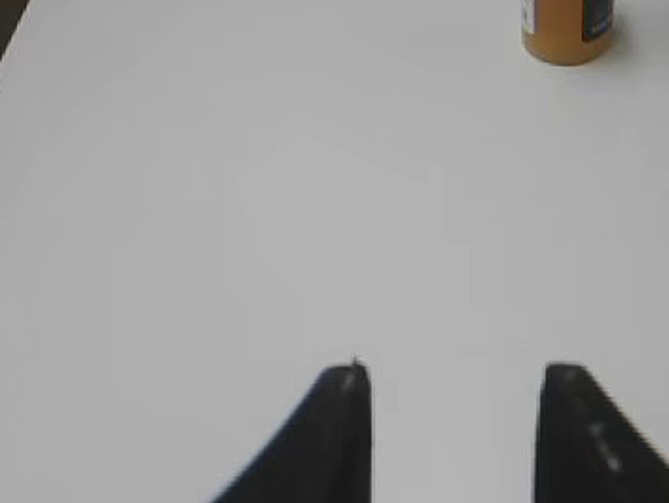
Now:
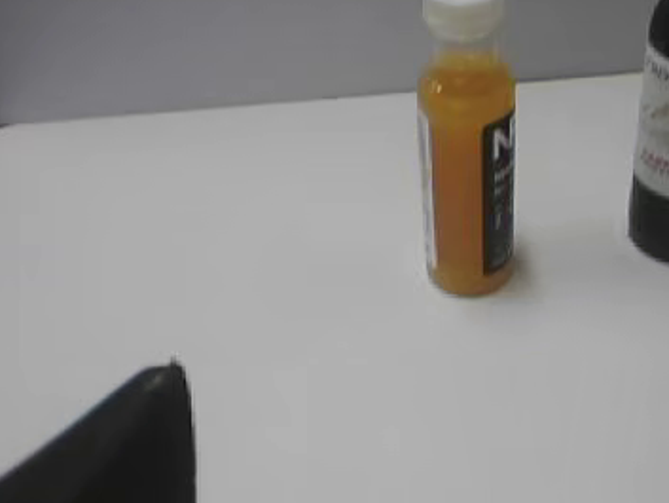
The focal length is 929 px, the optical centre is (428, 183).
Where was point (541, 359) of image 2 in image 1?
[639, 126]
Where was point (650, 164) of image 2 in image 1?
out of view
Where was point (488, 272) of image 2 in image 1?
[587, 38]
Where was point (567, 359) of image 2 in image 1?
[667, 126]
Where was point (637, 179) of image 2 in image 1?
out of view
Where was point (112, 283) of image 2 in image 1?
[213, 51]
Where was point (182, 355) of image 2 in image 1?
[284, 117]
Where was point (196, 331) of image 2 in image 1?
[295, 95]
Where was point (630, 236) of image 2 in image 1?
out of view
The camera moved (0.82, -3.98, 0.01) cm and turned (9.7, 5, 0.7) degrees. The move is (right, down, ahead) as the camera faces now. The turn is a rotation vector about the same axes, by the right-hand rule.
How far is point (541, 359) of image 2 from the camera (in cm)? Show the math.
Match in image 1: (639, 126)
Lens distortion: small
With the camera's turn undone = (639, 126) rotated by (-9.7, -5, -0.7) degrees = (556, 281)
Shift in y = 281 - 359 = -78 px
Pixels from centre = 281 - 183 = 98 px
Depth = (focal length * move down - pixels from centre * move ahead) / shift = (929 * (-3.98) - 98 * 0.01) / (-78) = (-3697.42 - 0.98) / (-78) = -3698.4 / (-78) = 47.4 cm
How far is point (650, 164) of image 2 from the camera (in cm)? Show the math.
Match in image 1: out of view, so can't triangulate
Depth by eye: about 50.9 cm
